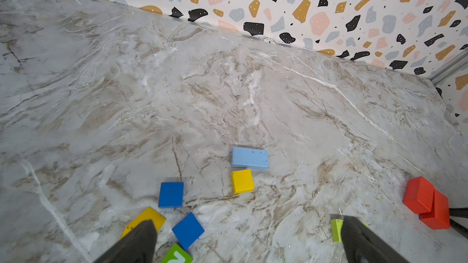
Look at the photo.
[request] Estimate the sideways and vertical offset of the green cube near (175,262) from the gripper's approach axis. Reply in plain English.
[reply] The alignment correction needed for the green cube near (175,262) in the gripper's frame is 0.087m to the left and 0.151m down.
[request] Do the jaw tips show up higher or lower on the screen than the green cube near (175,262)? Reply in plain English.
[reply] In the camera image, the jaw tips appear higher than the green cube near (175,262).
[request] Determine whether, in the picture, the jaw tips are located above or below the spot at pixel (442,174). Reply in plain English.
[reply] In the picture, the jaw tips are below the spot at pixel (442,174).
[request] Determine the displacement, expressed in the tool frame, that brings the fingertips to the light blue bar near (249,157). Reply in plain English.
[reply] It's 0.002m to the right, 0.101m down and 0.197m forward in the gripper's frame.
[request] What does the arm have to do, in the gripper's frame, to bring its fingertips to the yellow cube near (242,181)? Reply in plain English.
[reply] Measured from the fingertips in the gripper's frame, the yellow cube near (242,181) lies 0.009m to the left, 0.118m down and 0.164m forward.
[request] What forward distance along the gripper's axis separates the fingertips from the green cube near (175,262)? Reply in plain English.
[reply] About 0.072m.
